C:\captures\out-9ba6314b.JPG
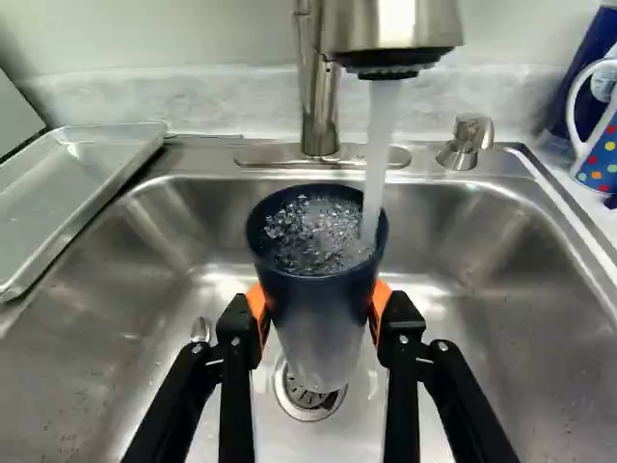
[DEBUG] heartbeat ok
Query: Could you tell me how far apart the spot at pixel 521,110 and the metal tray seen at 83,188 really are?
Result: About 0.649 m
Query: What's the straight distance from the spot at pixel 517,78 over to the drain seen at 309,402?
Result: About 0.546 m
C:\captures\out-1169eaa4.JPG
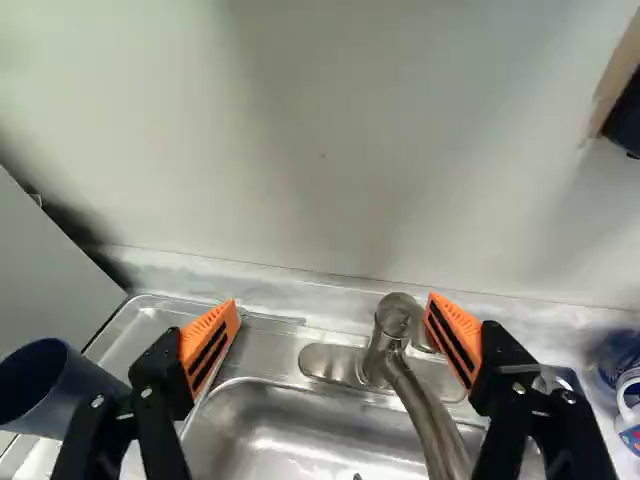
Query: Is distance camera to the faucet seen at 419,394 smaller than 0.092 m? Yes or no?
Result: No
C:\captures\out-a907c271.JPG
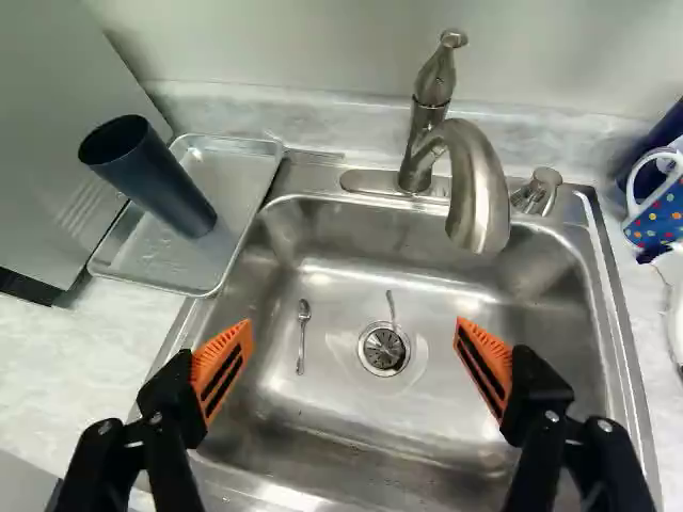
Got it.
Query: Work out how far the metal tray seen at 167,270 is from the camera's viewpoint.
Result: About 0.408 m
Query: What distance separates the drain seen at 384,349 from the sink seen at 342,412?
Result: About 0.148 m
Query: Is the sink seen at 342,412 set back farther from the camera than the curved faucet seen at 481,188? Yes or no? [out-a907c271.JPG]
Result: Yes
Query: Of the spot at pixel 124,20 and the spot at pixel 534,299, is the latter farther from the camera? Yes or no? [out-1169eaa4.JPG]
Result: Yes
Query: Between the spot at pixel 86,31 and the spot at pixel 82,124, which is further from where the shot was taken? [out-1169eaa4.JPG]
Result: The spot at pixel 82,124
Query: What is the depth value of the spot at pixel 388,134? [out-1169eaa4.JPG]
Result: About 0.236 m
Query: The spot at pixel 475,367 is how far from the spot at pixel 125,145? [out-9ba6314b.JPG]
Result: About 0.662 m
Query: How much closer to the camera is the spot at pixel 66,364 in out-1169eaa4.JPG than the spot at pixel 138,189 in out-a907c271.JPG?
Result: 0.089 m
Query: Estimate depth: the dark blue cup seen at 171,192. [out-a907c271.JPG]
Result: About 0.350 m
